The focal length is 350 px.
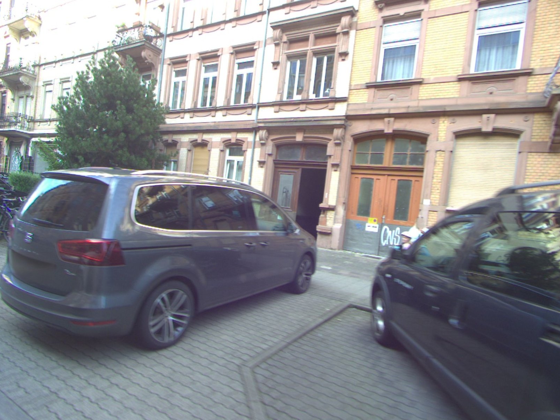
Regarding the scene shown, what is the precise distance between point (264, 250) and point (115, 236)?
2069mm

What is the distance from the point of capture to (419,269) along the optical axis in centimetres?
335

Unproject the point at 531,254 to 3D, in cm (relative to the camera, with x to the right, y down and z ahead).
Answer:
(156, 27, 216)

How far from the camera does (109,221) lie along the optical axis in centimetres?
290

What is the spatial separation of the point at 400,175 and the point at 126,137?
10461 mm

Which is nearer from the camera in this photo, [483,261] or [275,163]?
[483,261]

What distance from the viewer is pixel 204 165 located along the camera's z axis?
15.6 m

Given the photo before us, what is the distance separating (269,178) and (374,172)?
4033 millimetres

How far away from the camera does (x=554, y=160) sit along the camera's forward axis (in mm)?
9089

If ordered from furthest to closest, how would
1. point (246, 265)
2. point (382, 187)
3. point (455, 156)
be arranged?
point (382, 187)
point (455, 156)
point (246, 265)

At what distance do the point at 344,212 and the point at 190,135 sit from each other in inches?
322

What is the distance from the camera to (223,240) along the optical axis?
3.84 m

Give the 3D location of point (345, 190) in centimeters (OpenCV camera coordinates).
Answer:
(223, -64, 1191)

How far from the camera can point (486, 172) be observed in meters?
9.98

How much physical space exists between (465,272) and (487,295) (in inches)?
9.3

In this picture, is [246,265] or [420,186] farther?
[420,186]

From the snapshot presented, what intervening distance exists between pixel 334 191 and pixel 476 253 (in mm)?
9546

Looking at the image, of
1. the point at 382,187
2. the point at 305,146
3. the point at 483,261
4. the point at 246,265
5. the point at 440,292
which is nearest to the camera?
the point at 483,261

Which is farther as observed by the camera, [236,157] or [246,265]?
[236,157]

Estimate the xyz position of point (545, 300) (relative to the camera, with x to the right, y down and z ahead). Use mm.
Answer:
(1356, 443, 1774)

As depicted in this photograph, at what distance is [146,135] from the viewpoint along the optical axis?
46.8ft

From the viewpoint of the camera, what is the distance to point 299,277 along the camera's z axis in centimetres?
558

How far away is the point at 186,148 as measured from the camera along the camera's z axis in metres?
15.9
